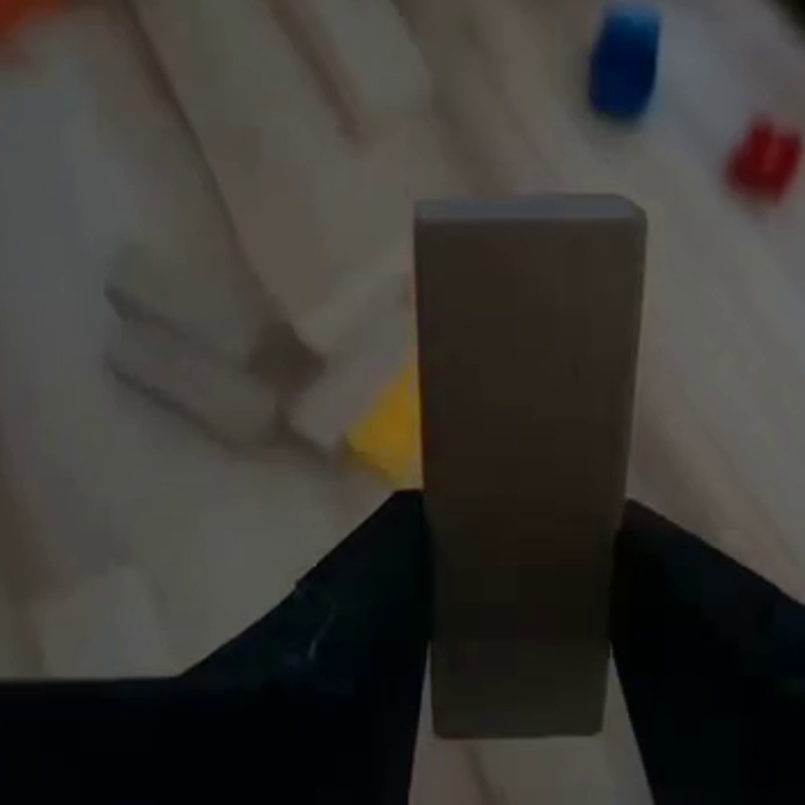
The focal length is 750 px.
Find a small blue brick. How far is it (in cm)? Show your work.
Position in the image: (624, 51)
Endpoints: (591, 57), (658, 64)
Apparent span = √((658 - 591)² + (64 - 57)²) = 67 px
Physical span ≈ 3.6 cm
Distance = focal length · physical span / apparent span = 750 · 3.6 / 67 = 40.3 cm
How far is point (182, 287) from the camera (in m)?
0.34
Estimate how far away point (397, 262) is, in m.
0.35
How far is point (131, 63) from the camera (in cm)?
39.3
